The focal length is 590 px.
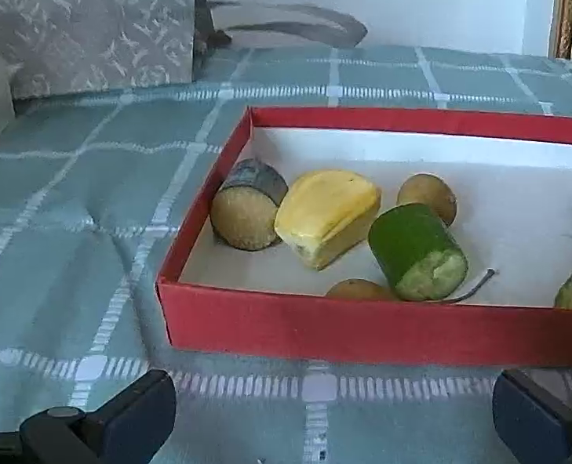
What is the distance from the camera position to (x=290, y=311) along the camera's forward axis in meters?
0.206

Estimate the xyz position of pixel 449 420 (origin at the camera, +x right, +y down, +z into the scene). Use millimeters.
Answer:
(57, 67, 196)

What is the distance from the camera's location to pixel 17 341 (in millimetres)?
236

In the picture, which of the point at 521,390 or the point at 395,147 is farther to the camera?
the point at 395,147

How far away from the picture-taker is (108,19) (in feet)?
1.591

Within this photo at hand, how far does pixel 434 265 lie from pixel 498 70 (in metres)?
0.397

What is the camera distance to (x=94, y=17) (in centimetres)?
48.2

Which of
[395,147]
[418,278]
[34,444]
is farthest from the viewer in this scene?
[395,147]

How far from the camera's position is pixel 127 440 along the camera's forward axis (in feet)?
0.355

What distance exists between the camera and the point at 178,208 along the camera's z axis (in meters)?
0.329

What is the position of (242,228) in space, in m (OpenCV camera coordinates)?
(-0.020, -0.002, 0.275)

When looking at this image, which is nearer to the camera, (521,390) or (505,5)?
(521,390)

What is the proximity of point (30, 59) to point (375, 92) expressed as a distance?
30.8 centimetres

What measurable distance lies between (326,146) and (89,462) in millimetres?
306

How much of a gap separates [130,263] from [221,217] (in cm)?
5.2

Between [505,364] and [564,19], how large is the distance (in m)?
0.603

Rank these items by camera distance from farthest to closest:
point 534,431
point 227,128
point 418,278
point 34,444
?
point 227,128 > point 418,278 > point 534,431 > point 34,444

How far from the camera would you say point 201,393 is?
0.694ft

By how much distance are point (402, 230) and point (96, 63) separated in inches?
14.21

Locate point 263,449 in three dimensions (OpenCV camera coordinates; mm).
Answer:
(-9, 74, 190)

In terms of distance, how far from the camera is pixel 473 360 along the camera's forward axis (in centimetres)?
20.7

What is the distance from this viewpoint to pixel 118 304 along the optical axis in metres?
0.255

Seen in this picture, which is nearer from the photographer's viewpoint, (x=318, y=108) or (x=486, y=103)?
(x=318, y=108)
